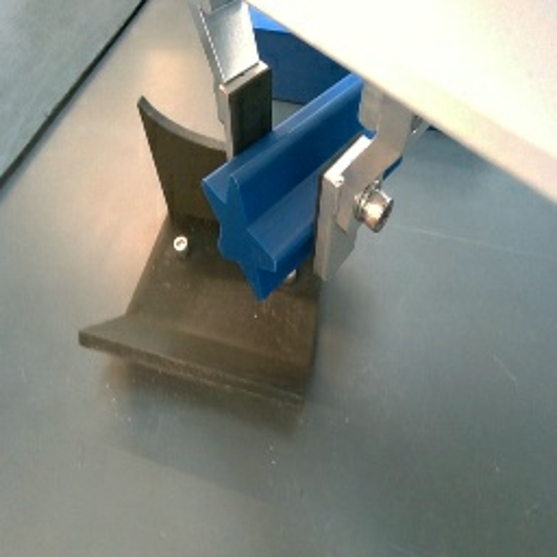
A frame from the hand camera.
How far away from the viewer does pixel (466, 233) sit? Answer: 24.5 cm
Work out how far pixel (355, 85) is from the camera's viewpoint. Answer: 14.7 cm
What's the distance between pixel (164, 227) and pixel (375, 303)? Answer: 15.3 cm
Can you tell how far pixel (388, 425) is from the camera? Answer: 18.8 cm
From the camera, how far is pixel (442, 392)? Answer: 19.5 cm
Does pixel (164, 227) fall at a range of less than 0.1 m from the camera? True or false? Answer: False
